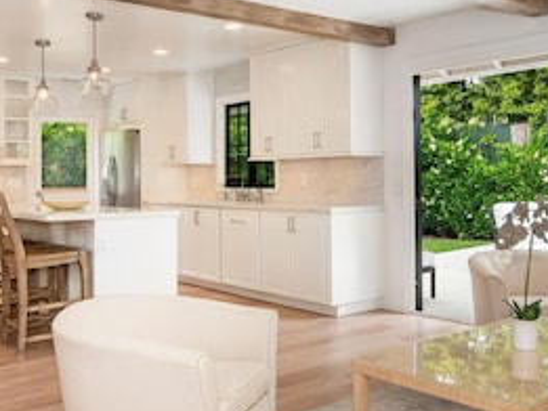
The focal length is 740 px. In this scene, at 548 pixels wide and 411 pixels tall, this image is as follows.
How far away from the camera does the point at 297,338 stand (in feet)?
17.4

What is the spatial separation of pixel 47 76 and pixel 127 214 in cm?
376

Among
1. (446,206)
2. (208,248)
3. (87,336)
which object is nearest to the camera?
(87,336)

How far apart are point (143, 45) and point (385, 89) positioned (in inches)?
89.0

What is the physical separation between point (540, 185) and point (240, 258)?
595cm

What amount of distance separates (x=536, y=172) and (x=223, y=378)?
9742 mm

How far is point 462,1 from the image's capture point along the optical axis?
519 centimetres

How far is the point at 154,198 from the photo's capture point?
353 inches

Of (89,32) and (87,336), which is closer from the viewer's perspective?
(87,336)

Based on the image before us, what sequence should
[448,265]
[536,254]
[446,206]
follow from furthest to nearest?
[446,206] > [448,265] > [536,254]

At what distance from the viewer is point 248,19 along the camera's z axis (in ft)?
17.7

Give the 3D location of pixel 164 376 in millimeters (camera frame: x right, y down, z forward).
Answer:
(-320, 502, 2109)

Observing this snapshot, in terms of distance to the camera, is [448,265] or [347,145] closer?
[347,145]

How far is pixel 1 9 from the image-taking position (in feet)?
18.2

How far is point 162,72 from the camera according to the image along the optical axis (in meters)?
8.52

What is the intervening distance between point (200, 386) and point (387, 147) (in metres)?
4.62

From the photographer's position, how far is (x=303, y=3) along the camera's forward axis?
215 inches

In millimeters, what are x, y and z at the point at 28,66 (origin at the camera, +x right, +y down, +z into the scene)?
(-2592, -1451, 7923)

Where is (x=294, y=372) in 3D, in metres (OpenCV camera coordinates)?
(0.12, 1.00, 4.32)

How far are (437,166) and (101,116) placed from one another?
5.50 m

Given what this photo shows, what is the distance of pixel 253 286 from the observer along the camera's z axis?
7.01 metres

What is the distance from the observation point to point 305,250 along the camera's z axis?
21.0 feet

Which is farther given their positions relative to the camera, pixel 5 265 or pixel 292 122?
pixel 292 122
